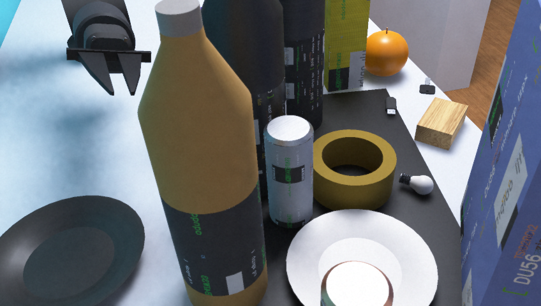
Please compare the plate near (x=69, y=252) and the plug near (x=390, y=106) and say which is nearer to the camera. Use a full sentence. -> Of the plate near (x=69, y=252) and the plug near (x=390, y=106), the shallower in depth is the plate.
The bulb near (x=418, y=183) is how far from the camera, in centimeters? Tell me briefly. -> The bulb near (x=418, y=183) is at a depth of 58.8 centimeters.
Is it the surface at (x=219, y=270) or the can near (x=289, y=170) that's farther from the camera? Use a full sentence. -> In terms of distance to the camera, between the surface at (x=219, y=270) and the can near (x=289, y=170) the larger belongs to the can near (x=289, y=170).
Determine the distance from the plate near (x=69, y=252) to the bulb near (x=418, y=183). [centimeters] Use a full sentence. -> The distance from the plate near (x=69, y=252) to the bulb near (x=418, y=183) is 42.6 centimeters.
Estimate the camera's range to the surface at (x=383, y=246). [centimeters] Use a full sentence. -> From the viewpoint of this photo, the surface at (x=383, y=246) is 53.6 centimeters away.
